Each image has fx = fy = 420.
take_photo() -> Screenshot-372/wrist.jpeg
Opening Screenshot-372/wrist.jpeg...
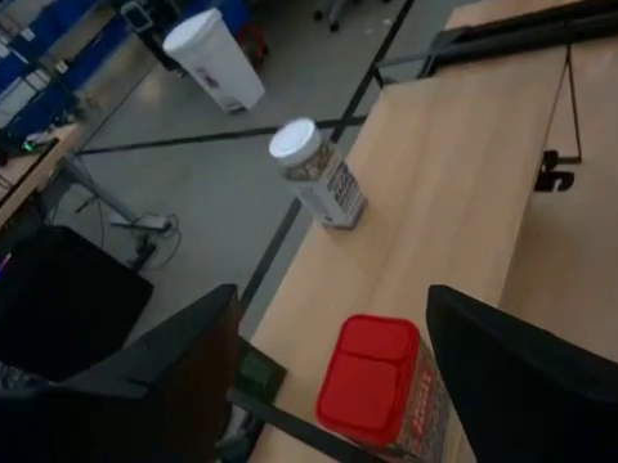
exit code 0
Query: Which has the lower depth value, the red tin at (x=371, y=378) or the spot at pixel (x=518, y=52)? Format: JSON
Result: {"estimate": "red tin at (x=371, y=378)"}
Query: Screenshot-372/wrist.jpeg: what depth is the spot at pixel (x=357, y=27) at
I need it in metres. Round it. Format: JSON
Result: {"estimate_m": 2.83}
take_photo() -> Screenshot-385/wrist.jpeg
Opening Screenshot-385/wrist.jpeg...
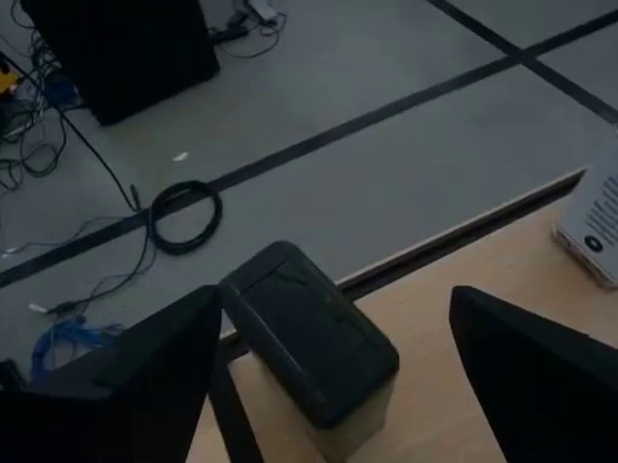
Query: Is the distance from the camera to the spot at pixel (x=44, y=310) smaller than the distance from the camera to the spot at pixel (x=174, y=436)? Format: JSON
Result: {"estimate": false}
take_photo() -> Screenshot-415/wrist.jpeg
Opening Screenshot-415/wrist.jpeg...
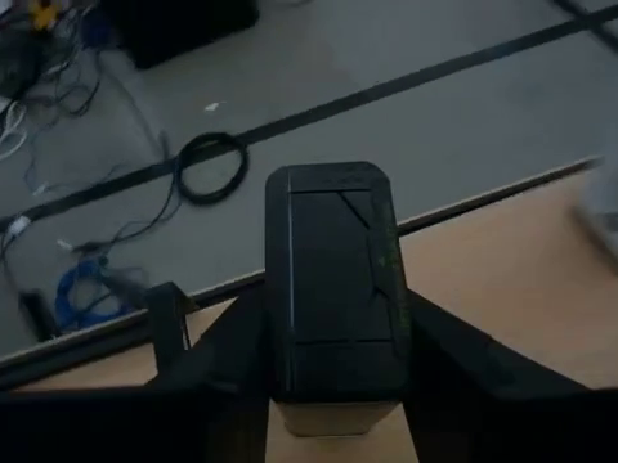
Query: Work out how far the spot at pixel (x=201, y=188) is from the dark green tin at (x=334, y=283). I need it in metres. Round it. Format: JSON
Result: {"estimate_m": 1.40}
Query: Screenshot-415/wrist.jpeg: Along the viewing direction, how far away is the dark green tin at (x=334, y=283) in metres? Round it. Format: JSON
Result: {"estimate_m": 0.08}
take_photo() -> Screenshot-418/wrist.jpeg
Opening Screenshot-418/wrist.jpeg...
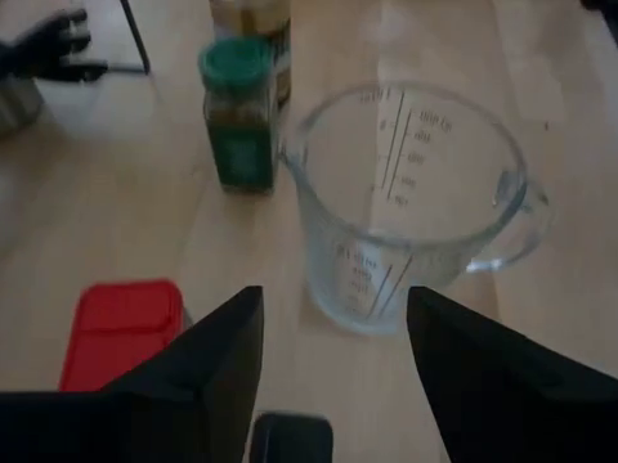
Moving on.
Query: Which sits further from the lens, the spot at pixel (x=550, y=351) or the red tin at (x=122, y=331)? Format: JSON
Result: {"estimate": "red tin at (x=122, y=331)"}
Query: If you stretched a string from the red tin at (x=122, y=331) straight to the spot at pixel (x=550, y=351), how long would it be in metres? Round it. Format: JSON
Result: {"estimate_m": 0.16}
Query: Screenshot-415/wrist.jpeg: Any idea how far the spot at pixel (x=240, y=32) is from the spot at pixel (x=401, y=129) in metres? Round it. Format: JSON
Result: {"estimate_m": 0.92}
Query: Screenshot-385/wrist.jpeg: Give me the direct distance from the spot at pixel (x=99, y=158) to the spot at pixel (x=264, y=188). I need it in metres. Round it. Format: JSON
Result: {"estimate_m": 0.74}
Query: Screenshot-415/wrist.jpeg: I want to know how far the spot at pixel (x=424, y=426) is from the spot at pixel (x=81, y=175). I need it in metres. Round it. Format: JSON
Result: {"estimate_m": 1.70}
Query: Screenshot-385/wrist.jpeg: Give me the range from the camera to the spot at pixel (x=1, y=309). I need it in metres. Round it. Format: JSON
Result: {"estimate_m": 1.32}
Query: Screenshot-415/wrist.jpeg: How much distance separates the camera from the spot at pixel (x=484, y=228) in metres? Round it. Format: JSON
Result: {"estimate_m": 0.19}
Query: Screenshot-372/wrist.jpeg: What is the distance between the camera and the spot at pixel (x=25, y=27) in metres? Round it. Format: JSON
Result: {"estimate_m": 4.18}
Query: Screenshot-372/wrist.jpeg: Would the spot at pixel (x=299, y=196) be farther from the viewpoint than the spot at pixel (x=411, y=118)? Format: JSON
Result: {"estimate": false}
